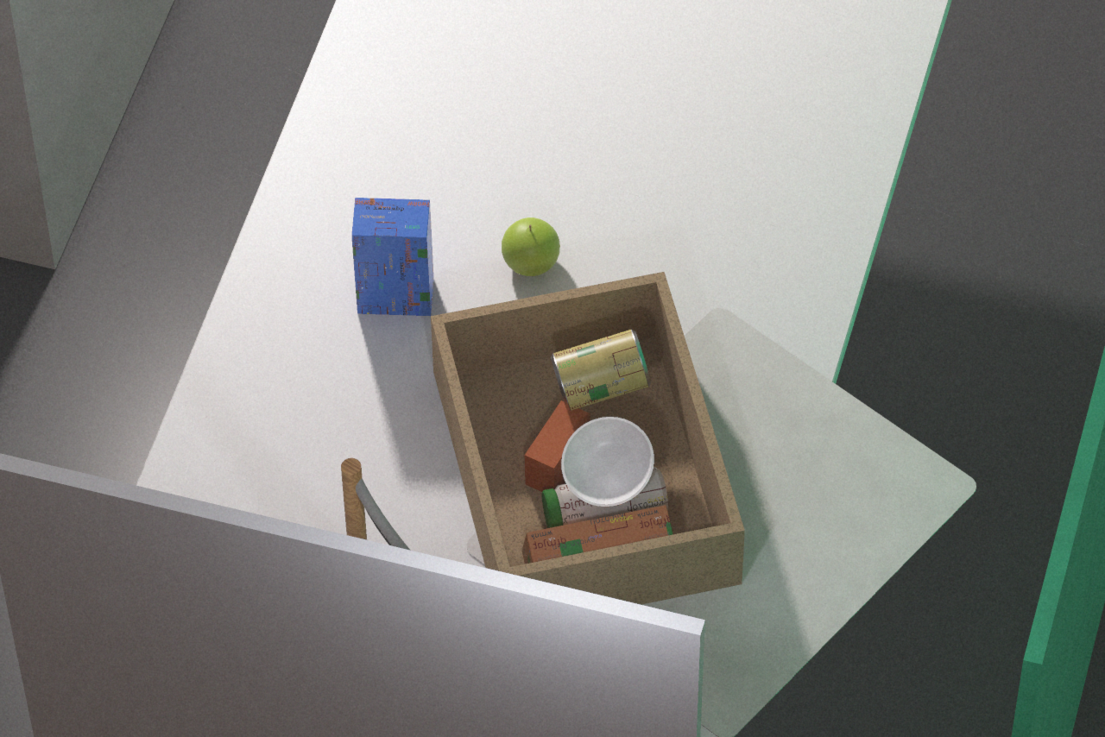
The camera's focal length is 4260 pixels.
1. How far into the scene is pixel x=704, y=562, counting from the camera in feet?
16.9
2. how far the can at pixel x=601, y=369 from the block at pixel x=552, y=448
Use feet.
0.4
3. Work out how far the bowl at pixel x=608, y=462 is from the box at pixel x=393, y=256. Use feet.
1.3
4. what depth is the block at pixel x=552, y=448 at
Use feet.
17.2
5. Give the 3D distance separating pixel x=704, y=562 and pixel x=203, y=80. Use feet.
6.0
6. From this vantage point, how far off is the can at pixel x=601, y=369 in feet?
17.2
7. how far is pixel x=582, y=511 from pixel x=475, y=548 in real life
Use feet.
0.5
